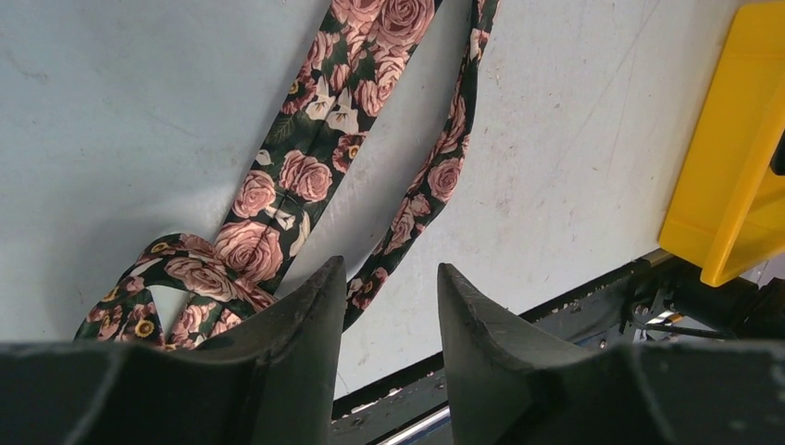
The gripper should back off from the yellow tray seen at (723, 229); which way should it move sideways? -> Left.
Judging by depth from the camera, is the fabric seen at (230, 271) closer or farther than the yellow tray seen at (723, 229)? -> Closer.
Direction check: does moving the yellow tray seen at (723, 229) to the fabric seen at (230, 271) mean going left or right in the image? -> Left.
